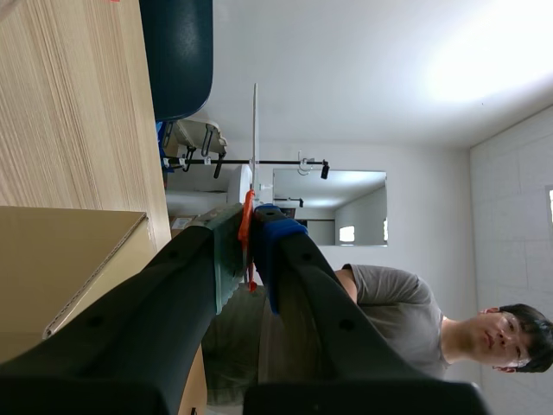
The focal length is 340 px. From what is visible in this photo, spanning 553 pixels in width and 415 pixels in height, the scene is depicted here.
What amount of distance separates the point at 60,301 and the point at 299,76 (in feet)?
5.34

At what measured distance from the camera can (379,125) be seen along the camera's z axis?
2157 millimetres

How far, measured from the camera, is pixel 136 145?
0.43 meters

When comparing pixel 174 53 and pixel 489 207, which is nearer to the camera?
pixel 174 53

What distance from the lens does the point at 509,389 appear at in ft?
6.83

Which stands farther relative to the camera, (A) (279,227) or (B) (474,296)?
(B) (474,296)

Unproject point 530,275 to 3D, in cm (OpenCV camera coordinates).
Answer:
(143.6, 40.4, 192.6)

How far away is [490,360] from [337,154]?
183.6 cm

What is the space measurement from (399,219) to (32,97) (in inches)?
97.25

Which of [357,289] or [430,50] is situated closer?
[357,289]

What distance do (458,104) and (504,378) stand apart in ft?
5.71

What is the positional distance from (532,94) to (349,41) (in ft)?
3.50

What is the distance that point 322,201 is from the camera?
301.3cm

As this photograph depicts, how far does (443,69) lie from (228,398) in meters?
1.58

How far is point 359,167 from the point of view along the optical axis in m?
2.52

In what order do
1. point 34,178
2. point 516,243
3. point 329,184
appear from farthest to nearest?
point 329,184, point 516,243, point 34,178

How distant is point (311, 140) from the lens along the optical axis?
2460mm

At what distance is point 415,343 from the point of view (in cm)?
91.0

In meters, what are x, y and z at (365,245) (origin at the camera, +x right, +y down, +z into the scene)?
(0.614, 0.298, 2.491)

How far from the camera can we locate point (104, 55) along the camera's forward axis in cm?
34.6

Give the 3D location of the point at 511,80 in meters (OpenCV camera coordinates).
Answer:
(1.094, -0.592, 1.583)

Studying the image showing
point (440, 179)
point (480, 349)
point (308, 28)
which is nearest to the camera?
point (480, 349)

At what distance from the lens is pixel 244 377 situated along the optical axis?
1038 millimetres
